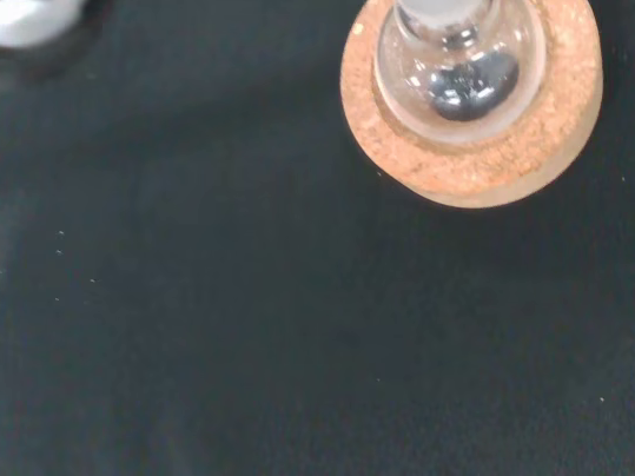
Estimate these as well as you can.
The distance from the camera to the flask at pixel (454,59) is 20.3 cm.
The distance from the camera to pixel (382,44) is 21.9 cm.
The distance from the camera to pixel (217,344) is 27.1 cm.
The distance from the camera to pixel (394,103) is 22.1 cm.
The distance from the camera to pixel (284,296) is 26.3 cm.
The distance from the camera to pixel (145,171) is 29.4 cm.
